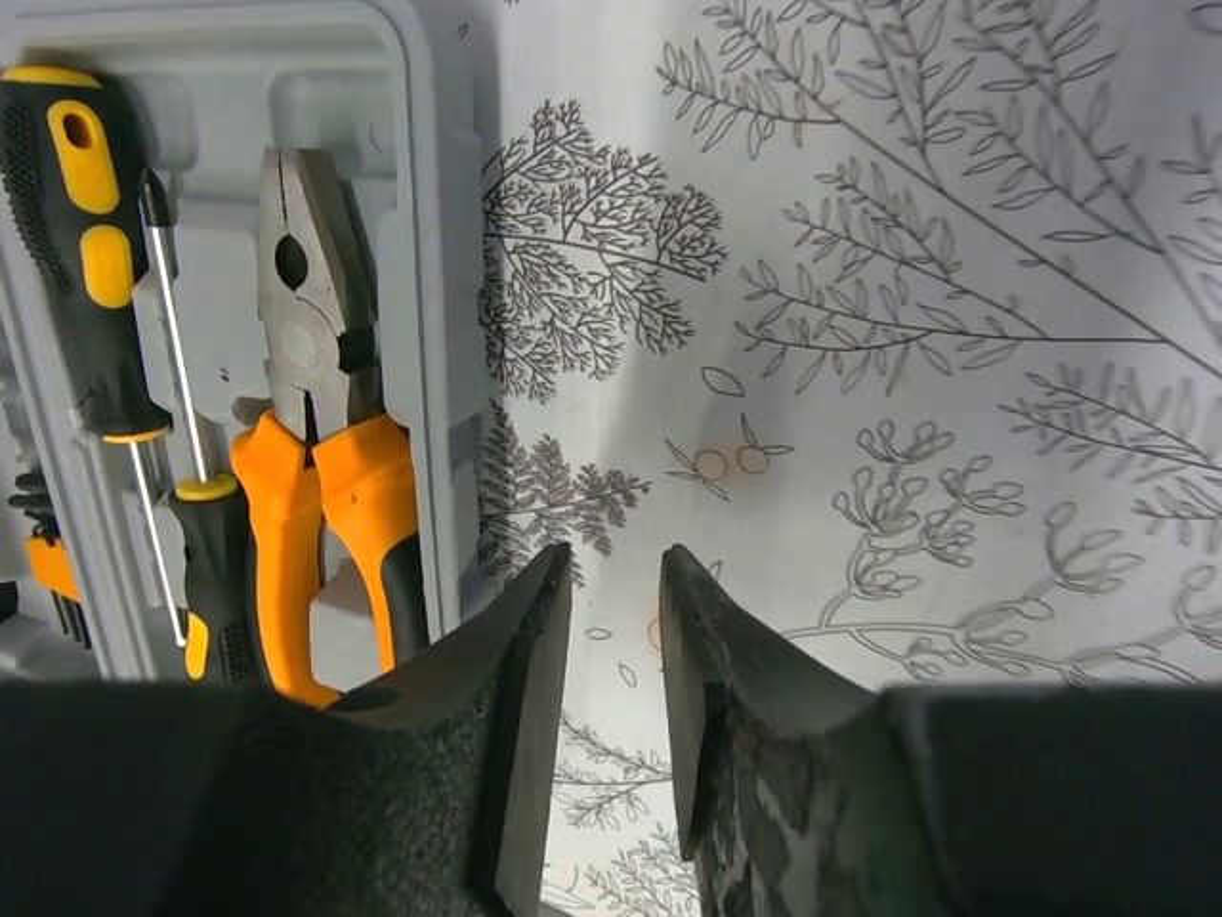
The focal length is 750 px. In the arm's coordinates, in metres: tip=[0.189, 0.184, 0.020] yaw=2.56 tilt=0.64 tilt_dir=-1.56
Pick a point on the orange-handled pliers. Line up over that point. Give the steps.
Orange-handled pliers: at (325, 440)
Spot straight below the gripper: (644, 527)
Gap right in the picture ≈ -0.067 m
Gap up in the picture ≈ 0.018 m
Picture right, in the arm's axes = (cos(yaw), sin(yaw)) = (cos(2.56), sin(2.56)) = (-0.836, 0.549)
Picture up, in the arm's axes = (-sin(yaw), cos(yaw)) = (-0.549, -0.836)
Move = gap right * picture right + gap up * picture up = -0.067 * (-0.836, 0.549) + 0.018 * (-0.549, -0.836) = (0.046, -0.052) m
New position = tip + move = (0.189, 0.184) + (0.046, -0.052) = (0.235, 0.132) m
Distance to move = sqrt(0.046^2 + (-0.052)^2) = 0.069 m
Lined up to begin with (within 0.02 m)? 0.069 >= 0.02, so no
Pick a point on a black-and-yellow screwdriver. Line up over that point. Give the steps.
Black-and-yellow screwdriver: at (86, 230)
Spot straight below the gripper: (644, 527)
Gap right in the picture ≈ -0.126 m
Gap up in the picture ≈ 0.062 m
Picture right, in the arm's axes = (cos(yaw), sin(yaw)) = (cos(2.56), sin(2.56)) = (-0.836, 0.549)
Picture up, in the arm's axes = (-sin(yaw), cos(yaw)) = (-0.549, -0.836)
Move = gap right * picture right + gap up * picture up = -0.126 * (-0.836, 0.549) + 0.062 * (-0.549, -0.836) = (0.071, -0.121) m
New position = tip + move = (0.189, 0.184) + (0.071, -0.121) = (0.260, 0.063) m
Distance to move = sqrt(0.071^2 + (-0.121)^2) = 0.140 m
Lined up to begin with (within 0.02 m)? 0.140 >= 0.02, so no
